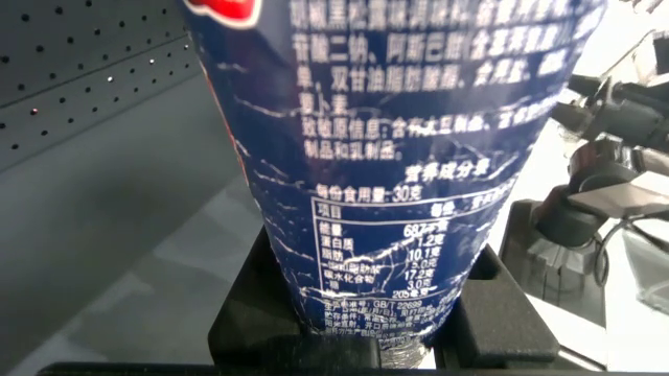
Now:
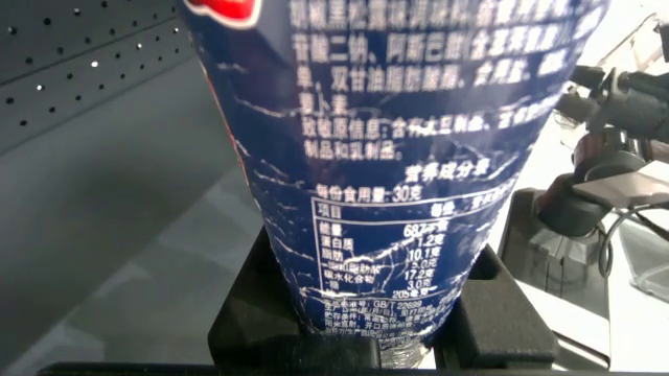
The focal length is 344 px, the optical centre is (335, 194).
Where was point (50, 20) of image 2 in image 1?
[73, 38]
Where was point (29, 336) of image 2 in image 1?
[45, 330]
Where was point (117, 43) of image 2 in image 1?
[132, 59]
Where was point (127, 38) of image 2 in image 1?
[141, 54]
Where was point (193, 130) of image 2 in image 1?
[201, 140]
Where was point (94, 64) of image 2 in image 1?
[110, 78]
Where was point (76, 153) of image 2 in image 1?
[91, 161]
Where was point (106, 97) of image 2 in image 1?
[119, 110]
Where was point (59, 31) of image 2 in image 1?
[80, 49]
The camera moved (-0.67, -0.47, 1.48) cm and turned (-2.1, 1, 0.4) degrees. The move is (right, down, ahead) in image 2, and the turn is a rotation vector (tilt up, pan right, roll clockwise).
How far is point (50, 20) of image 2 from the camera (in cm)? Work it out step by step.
Match in image 1: (73, 38)
Lens distortion: small
With the camera's turn undone = (73, 38) rotated by (2.1, -1, -0.4) degrees = (57, 22)
Parallax in x = 57 − 50 = 7 px, too small to triangulate
Depth by eye ≈ 27.2 cm
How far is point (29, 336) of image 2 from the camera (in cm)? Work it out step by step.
Match in image 1: (45, 330)
Lens distortion: small
With the camera's turn undone = (45, 330) rotated by (2.1, -1, -0.4) degrees = (40, 320)
Parallax in y = 320 − 336 = -16 px
Pixels from centre = 320 − 194 = 126 px
Depth = (focal length × move down − pixels from centre × move ahead) / parallax = (344 × (-0.47) − 126 × 1.48) / (-16) = (-161.68 − 186.48) / (-16) = -348.16 / (-16) = 21.8 cm
